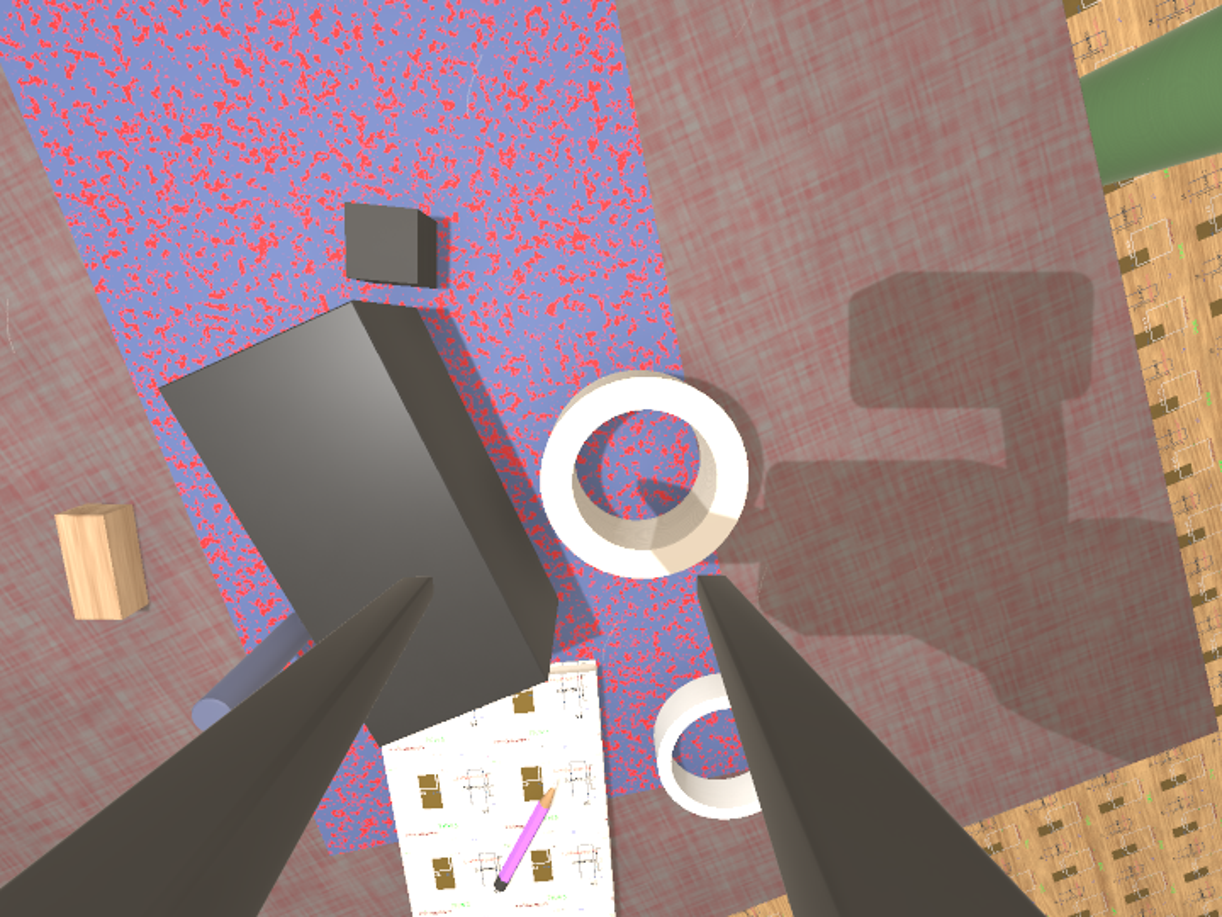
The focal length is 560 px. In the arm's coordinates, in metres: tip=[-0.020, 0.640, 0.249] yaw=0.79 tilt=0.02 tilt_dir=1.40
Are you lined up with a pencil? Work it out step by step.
Pencil: at (525, 839)
Where the gripper would land: (581, 434)
Offset right in the picture ≈ -0.042 m
Offset up in the picture ≈ -0.269 m
Picture right, in the arm's axes = (cos(yaw), sin(yaw)) = (cos(0.79), sin(0.79)) = (0.704, 0.710)
Picture up, in the arm's axes = (-sin(yaw), cos(yaw)) = (-0.710, 0.704)
Move = offset right × picture right + offset up × picture up = -0.042 × (0.704, 0.710) + (-0.269) × (-0.710, 0.704) = (0.161, -0.219) m
Target = tip + move = (-0.020, 0.640) + (0.161, -0.219) = (0.141, 0.421) m
Distance to move = √(0.161² + (-0.219)²) = 0.272 m
Lined up (within 0.02 m)? 0.272 ≥ 0.02, so no
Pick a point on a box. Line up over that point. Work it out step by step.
Box: at (377, 503)
Where the gripper would land: (581, 434)
Offset right in the picture ≈ -0.089 m
Offset up in the picture ≈ -0.014 m
Picture right, in the arm's axes = (cos(yaw), sin(yaw)) = (cos(0.79), sin(0.79)) = (0.704, 0.710)
Picture up, in the arm's axes = (-sin(yaw), cos(yaw)) = (-0.710, 0.704)
Move = offset right × picture right + offset up × picture up = -0.089 × (0.704, 0.710) + (-0.014) × (-0.710, 0.704) = (-0.053, -0.073) m
Target = tip + move = (-0.020, 0.640) + (-0.053, -0.073) = (-0.073, 0.567) m
Distance to move = √((-0.053)² + (-0.073)²) = 0.090 m
Lined up to begin with (within 0.02 m)? 0.090 ≥ 0.02, so no
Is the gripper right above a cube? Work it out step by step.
Cube: at (391, 245)
Where the gripper would land: (581, 434)
Offset right in the picture ≈ -0.091 m
Offset up in the picture ≈ 0.102 m
Picture right, in the arm's axes = (cos(yaw), sin(yaw)) = (cos(0.79), sin(0.79)) = (0.704, 0.710)
Picture up, in the arm's axes = (-sin(yaw), cos(yaw)) = (-0.710, 0.704)
Move = offset right × picture right + offset up × picture up = -0.091 × (0.704, 0.710) + 0.102 × (-0.710, 0.704) = (-0.136, 0.007) m
Target = tip + move = (-0.020, 0.640) + (-0.136, 0.007) = (-0.156, 0.647) m
Distance to move = √((-0.136)² + 0.007²) = 0.136 m
Lined up (within 0.02 m)? 0.136 ≥ 0.02, so no
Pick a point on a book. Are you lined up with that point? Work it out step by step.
Book: at (493, 797)
Where the gripper would land: (581, 434)
Offset right in the picture ≈ -0.063 m
Offset up in the picture ≈ -0.243 m
Picture right, in the arm's axes = (cos(yaw), sin(yaw)) = (cos(0.79), sin(0.79)) = (0.704, 0.710)
Picture up, in the arm's axes = (-sin(yaw), cos(yaw)) = (-0.710, 0.704)
Move = offset right × picture right + offset up × picture up = -0.063 × (0.704, 0.710) + (-0.243) × (-0.710, 0.704) = (0.128, -0.216) m
Target = tip + move = (-0.020, 0.640) + (0.128, -0.216) = (0.108, 0.424) m
Distance to move = √(0.128² + (-0.216)²) = 0.251 m
Lined up (within 0.02 m)? 0.251 ≥ 0.02, so no
